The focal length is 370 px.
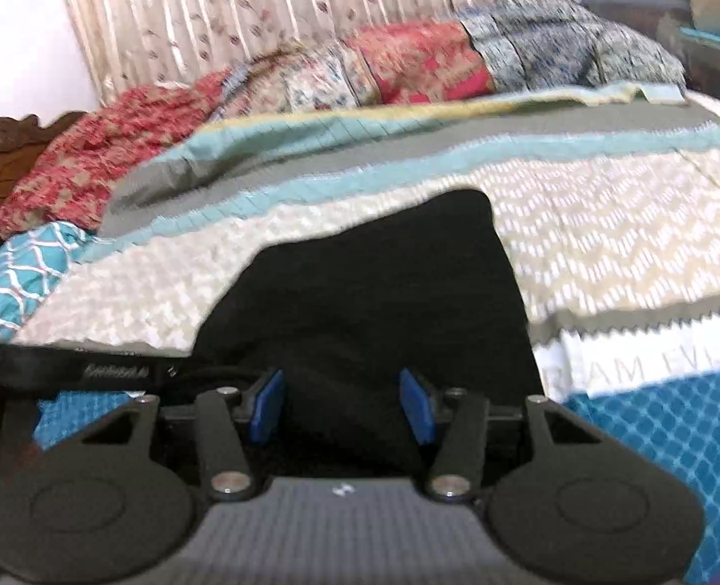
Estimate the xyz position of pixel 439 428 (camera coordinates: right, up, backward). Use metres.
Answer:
(0.020, -0.033, -0.086)

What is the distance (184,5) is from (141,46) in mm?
256

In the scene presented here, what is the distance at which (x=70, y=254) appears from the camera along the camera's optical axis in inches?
27.26

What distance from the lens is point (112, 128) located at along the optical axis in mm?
893

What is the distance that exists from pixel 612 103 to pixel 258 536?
76.5 cm

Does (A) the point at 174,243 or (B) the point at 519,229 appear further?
(A) the point at 174,243

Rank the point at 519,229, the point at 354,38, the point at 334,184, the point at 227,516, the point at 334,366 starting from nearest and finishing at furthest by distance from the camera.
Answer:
the point at 227,516 → the point at 334,366 → the point at 519,229 → the point at 334,184 → the point at 354,38

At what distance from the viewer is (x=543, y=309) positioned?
0.22m

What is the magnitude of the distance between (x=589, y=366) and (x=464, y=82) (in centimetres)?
62.6

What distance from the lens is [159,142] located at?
89.0 cm

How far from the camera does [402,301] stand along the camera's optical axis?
198 millimetres

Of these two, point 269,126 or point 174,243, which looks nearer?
point 174,243

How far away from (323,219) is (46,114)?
4.492ft

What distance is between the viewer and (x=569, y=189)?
1.077 ft

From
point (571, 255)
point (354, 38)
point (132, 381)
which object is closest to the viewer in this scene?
point (132, 381)

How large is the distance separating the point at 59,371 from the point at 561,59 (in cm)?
88.1

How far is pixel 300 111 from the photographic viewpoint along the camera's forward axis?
657mm

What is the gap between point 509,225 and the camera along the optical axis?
0.31 metres

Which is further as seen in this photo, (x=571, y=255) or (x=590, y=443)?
(x=571, y=255)

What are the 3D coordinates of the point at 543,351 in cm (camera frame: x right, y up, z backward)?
(11.0, -3.6, -20.1)

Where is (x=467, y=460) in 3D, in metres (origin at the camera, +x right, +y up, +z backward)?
(0.021, -0.032, -0.063)

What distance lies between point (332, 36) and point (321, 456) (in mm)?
1377

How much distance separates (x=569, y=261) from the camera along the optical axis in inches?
9.51
